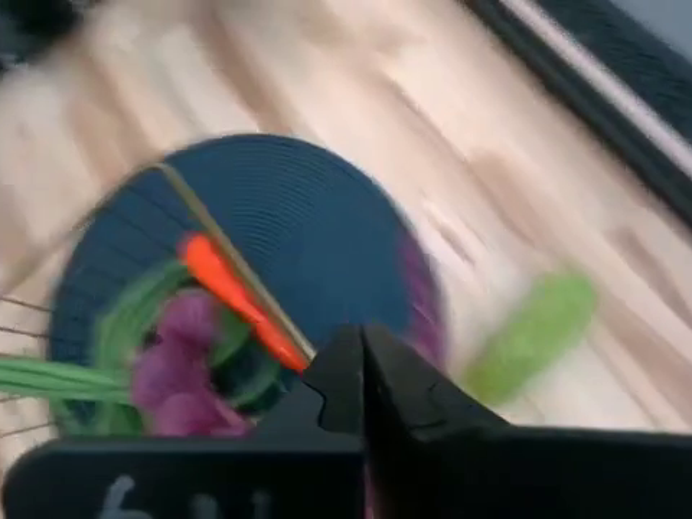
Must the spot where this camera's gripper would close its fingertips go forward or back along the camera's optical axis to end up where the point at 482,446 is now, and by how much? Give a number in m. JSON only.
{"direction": "back", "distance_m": 0.064}

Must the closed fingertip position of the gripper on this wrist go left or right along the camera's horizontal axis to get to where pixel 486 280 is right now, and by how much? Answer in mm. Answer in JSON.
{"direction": "right", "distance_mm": 113}

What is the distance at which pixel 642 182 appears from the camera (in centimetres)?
39.4

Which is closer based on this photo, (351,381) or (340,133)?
(351,381)

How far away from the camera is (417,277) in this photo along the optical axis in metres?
0.40

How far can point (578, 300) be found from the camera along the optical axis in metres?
0.34

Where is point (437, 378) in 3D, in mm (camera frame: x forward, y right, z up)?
(76, 14, -19)

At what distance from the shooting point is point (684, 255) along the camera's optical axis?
377mm

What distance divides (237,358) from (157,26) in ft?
1.28

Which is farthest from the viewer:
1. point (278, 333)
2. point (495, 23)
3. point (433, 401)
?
point (495, 23)

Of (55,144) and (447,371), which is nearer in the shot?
(447,371)

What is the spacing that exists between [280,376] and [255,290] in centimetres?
7.5

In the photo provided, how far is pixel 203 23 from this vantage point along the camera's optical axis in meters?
0.51

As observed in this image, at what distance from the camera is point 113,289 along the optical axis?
0.44 metres

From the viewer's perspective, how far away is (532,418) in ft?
1.20

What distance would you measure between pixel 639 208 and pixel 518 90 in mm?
141

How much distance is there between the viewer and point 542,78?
1.397 feet

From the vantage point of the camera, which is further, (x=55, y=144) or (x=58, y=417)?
(x=55, y=144)

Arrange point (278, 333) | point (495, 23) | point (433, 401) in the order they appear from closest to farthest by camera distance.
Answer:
point (433, 401)
point (278, 333)
point (495, 23)

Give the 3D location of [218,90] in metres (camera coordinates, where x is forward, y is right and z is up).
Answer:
(0.482, -0.134, 0.178)

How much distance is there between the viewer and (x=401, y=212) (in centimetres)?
41.8

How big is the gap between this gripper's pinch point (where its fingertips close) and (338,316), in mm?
296

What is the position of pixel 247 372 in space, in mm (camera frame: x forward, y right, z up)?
(388, -83, -95)

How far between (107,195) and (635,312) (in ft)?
1.61

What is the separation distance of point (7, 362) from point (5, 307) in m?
0.19

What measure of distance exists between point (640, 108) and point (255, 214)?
1.098 ft

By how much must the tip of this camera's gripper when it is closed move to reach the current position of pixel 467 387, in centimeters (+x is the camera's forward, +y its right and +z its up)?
(24.3, 8.8, -7.5)
